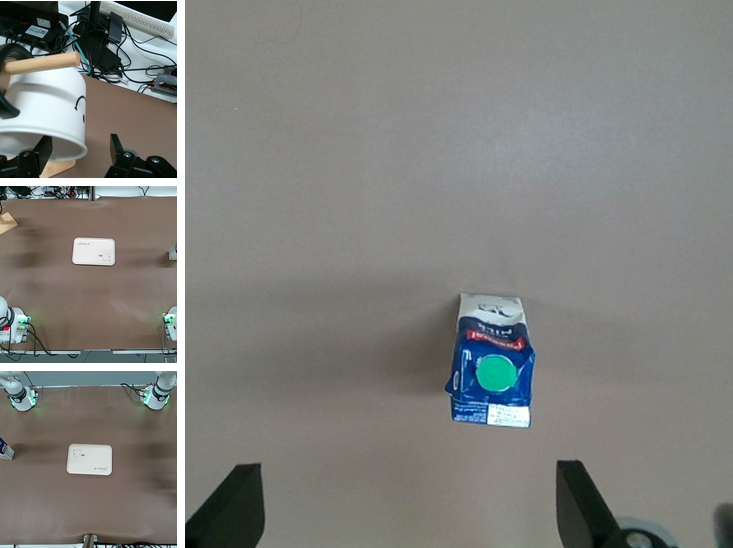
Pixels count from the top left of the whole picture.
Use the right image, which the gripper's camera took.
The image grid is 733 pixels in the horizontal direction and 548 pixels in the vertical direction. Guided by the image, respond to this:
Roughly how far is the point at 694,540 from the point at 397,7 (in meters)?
0.788

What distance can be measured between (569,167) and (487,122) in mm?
112

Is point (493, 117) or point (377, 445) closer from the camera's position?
point (493, 117)

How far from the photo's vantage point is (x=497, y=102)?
593 mm

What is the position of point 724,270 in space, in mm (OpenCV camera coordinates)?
(328, -4, 623)

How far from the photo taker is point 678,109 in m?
0.595

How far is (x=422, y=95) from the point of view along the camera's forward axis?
0.592 m

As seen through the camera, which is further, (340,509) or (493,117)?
(340,509)

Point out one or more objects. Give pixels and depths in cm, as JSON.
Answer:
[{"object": "milk", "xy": [494, 371], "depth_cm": 43.3}]

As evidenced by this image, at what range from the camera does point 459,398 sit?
1.443ft

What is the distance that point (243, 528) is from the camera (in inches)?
5.15

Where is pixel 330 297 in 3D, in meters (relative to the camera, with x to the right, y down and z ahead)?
(-0.163, 0.030, 0.628)

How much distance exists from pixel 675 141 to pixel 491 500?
20.27 inches

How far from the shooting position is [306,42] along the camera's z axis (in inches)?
22.92

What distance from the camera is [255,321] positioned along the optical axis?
633 millimetres

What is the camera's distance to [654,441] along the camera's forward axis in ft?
2.153

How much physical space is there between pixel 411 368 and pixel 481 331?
0.630ft
